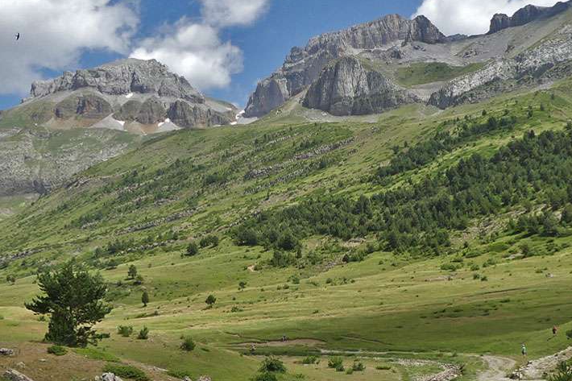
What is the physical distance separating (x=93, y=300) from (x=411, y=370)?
43.2 meters

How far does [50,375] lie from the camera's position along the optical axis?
39614 millimetres

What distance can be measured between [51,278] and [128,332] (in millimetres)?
15854

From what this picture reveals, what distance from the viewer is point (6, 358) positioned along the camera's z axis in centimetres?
4079

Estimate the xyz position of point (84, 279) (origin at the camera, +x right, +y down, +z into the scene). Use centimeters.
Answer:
(-2126, 965, 5467)

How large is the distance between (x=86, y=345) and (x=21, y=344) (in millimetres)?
10219

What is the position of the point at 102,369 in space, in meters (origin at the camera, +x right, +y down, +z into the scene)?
(-15.01, 14.79, 41.63)

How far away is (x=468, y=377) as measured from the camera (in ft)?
203

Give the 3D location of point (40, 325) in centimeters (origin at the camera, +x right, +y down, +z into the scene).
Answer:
(-3033, 1699, 6385)

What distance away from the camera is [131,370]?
42.3 m

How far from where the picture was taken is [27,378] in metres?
37.9

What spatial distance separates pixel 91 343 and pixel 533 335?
205 feet

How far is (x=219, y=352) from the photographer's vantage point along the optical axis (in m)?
62.8

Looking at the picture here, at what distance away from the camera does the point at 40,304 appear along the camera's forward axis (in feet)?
176

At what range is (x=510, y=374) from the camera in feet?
199

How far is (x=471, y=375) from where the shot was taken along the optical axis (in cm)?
6249

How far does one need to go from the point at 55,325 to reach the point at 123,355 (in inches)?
301
